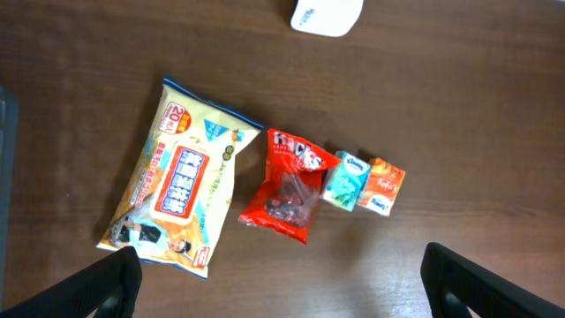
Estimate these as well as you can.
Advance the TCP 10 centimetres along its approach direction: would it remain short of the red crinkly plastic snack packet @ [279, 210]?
Yes
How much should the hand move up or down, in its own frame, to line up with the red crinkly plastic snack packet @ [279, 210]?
Down 14.6 centimetres
